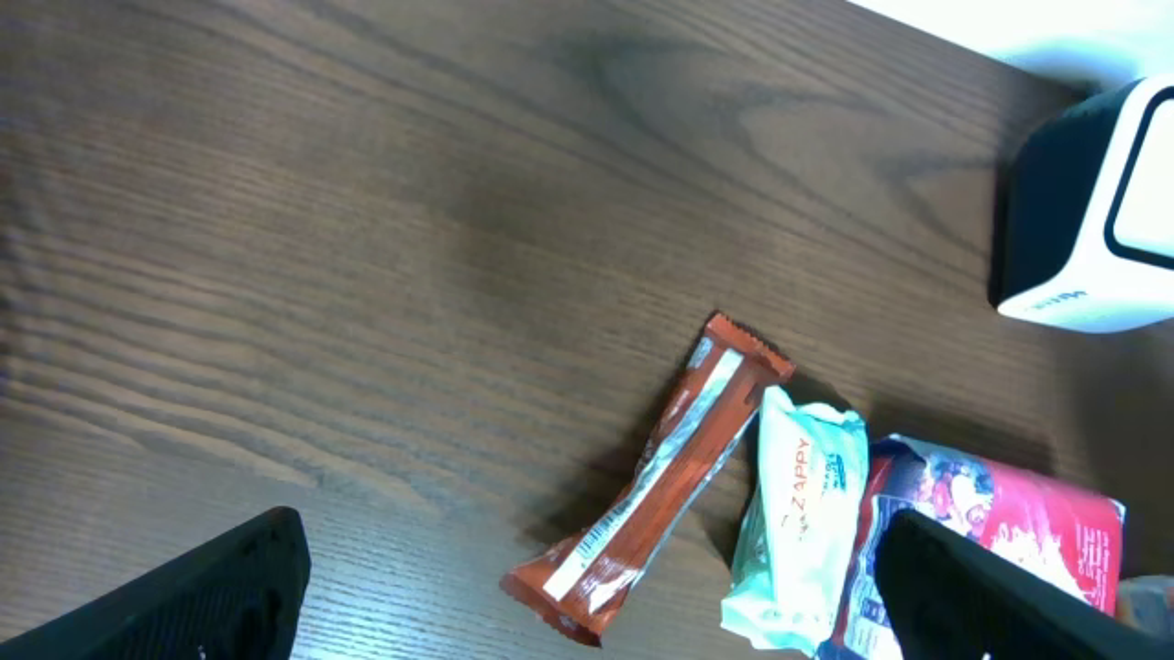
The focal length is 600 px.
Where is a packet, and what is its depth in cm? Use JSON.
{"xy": [573, 585], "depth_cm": 25.4}
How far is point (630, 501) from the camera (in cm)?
26.4
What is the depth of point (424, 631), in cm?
27.5
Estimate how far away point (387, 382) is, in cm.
28.7
